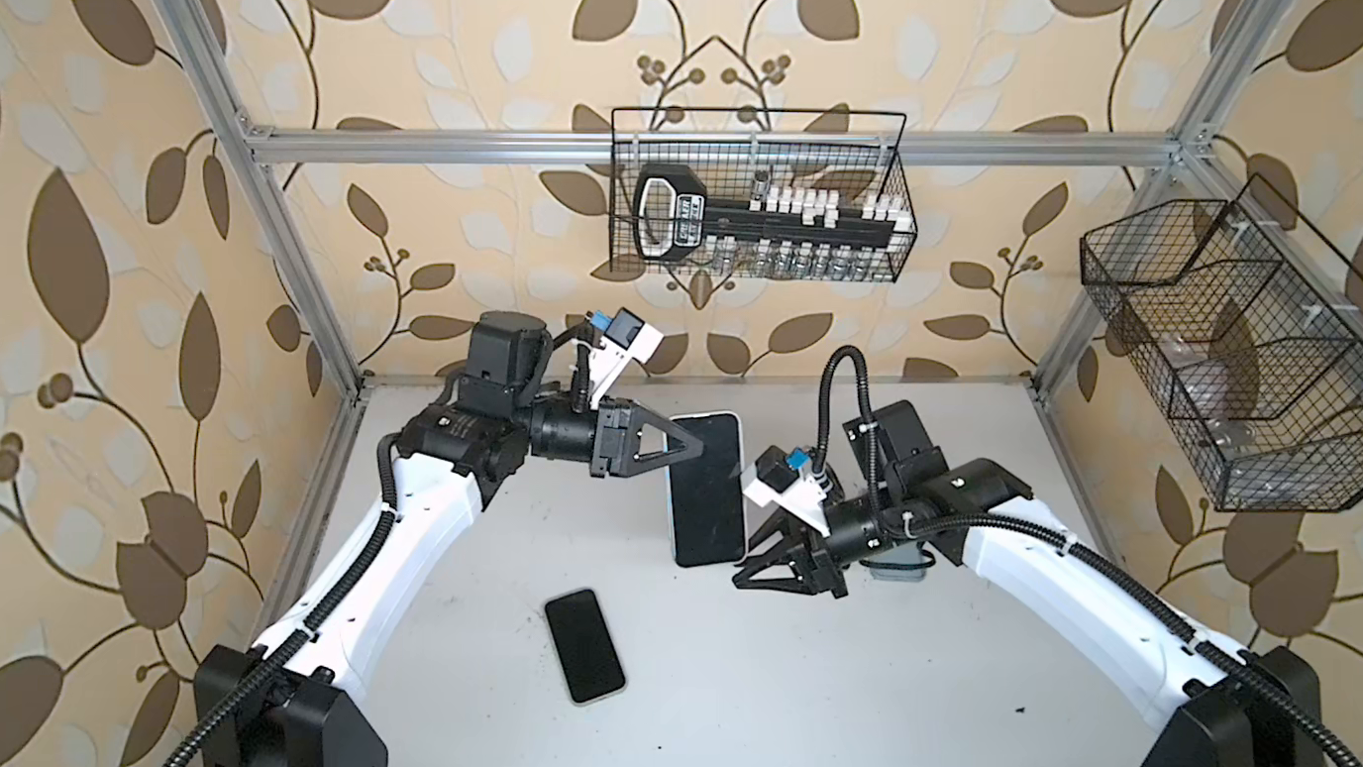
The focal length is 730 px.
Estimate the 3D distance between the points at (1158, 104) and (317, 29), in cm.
102.1
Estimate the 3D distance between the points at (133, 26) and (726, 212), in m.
0.674
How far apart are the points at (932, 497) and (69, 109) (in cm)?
85.9
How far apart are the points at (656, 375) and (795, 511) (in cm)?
64.6
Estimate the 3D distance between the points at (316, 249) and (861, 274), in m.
0.776
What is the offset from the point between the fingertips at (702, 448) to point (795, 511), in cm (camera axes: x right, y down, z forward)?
8.4, 5.7, -0.9
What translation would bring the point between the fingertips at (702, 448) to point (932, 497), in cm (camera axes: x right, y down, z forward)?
17.8, 4.0, -8.7
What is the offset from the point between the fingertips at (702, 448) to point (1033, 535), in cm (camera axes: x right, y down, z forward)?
23.1, 6.5, -13.9
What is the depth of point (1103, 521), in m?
1.105
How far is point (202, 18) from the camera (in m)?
0.832
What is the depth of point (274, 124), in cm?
93.1
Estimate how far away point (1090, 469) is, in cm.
115.3
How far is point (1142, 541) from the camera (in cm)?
102.9
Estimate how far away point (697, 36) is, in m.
0.850
